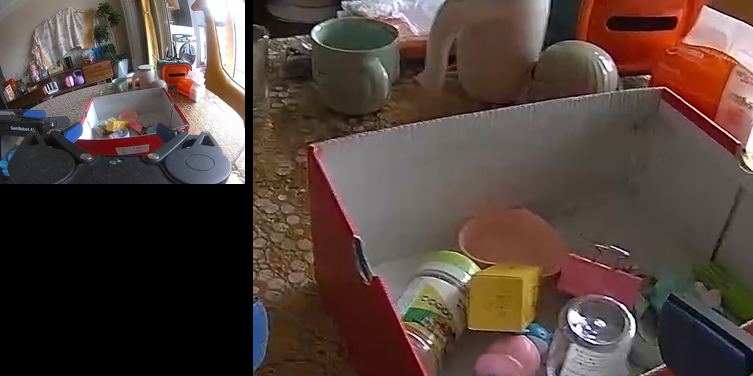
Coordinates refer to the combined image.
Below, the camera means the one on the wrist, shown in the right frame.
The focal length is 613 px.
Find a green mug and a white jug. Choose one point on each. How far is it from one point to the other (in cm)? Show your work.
Green mug: at (355, 65), depth ≈ 54.0 cm
White jug: at (499, 29), depth ≈ 58.2 cm
Gap in the image plane ≈ 13.7 cm
Depth gap = 58.2 − 54.0 = 4.2 cm
Distance = √(gap in the image plane² + depth gap²) = √(13.7² + 4.2²) = 14.3 cm
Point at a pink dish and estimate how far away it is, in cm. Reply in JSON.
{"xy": [511, 238], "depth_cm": 41.8}
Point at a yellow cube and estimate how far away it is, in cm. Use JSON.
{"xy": [505, 297], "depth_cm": 32.2}
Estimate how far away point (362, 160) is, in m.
0.37
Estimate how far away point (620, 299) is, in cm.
36.0
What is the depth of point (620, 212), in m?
0.48
